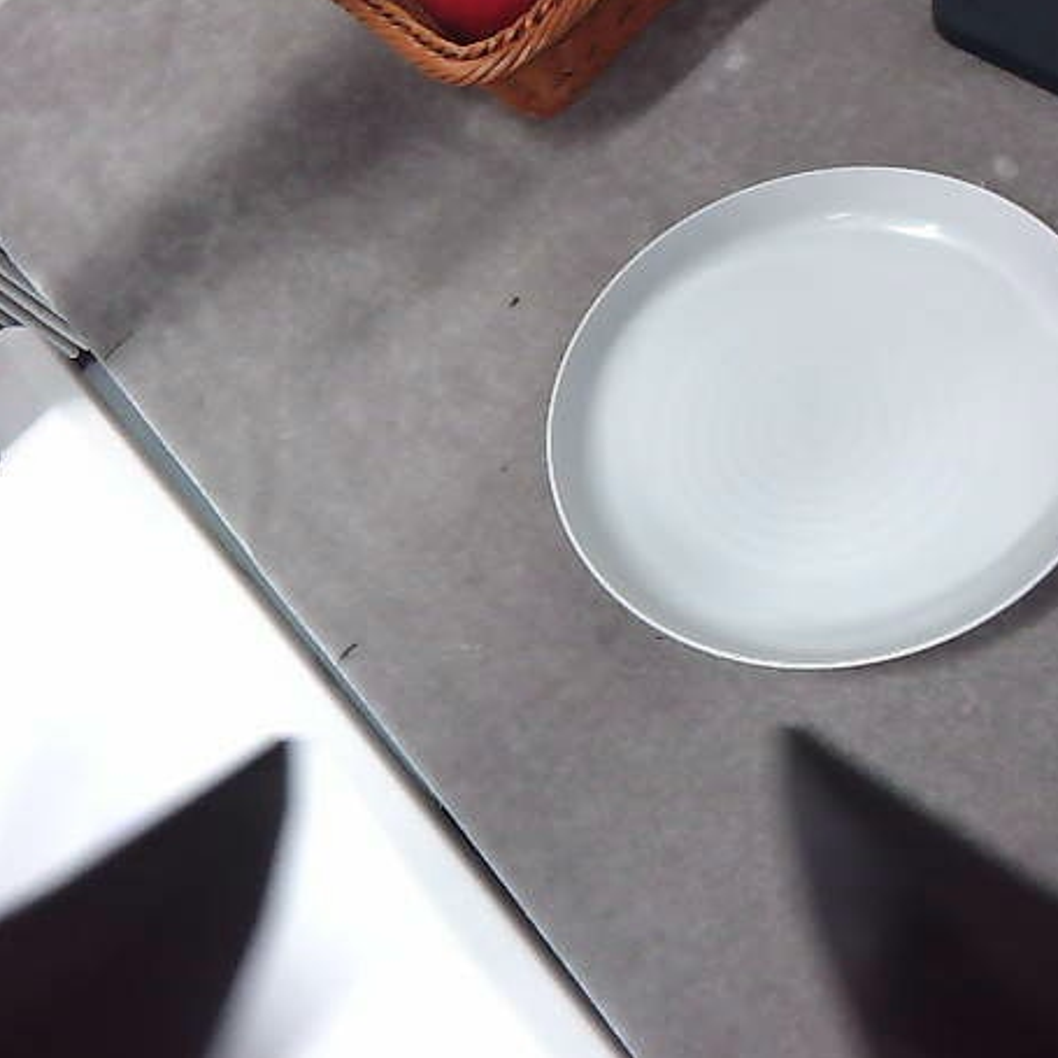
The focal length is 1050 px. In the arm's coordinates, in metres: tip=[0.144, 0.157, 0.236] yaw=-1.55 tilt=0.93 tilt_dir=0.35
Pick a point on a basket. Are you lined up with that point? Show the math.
Basket: pixel (549, 54)
Spot straight below the gripper: (831, 949)
Error right in the image ≈ -0.063 m
Error up in the image ≈ 0.334 m
Image right, in the arm's axes = (cos(yaw), sin(yaw)) = (cos(-1.55), sin(-1.55)) = (0.021, -1.000)
Image up, in the arm's axes = (-sin(yaw), cos(yaw)) = (1.000, 0.021)
Move = error right * image right + error up * image up = -0.063 * (0.021, -1.000) + 0.334 * (1.000, 0.021) = (0.333, 0.070) m
Goal = tip + move = (0.144, 0.157) + (0.333, 0.070) = (0.477, 0.227) m
Distance to move = sqrt(0.333^2 + 0.070^2) = 0.340 m
Lined up (within 0.02 m)? 0.340 >= 0.02, so no
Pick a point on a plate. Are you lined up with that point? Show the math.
Plate: pixel (838, 410)
Spot straight below the gripper: (831, 949)
Error right in the image ≈ 0.025 m
Error up in the image ≈ 0.170 m
Image right, in the arm's axes = (cos(yaw), sin(yaw)) = (cos(-1.55), sin(-1.55)) = (0.021, -1.000)
Image up, in the arm's axes = (-sin(yaw), cos(yaw)) = (1.000, 0.021)
Move = error right * image right + error up * image up = 0.025 * (0.021, -1.000) + 0.170 * (1.000, 0.021) = (0.171, -0.021) m
Goal = tip + move = (0.144, 0.157) + (0.171, -0.021) = (0.315, 0.136) m
Distance to move = sqrt(0.171^2 + (-0.021)^2) = 0.172 m
Lined up (within 0.02 m)? 0.172 >= 0.02, so no
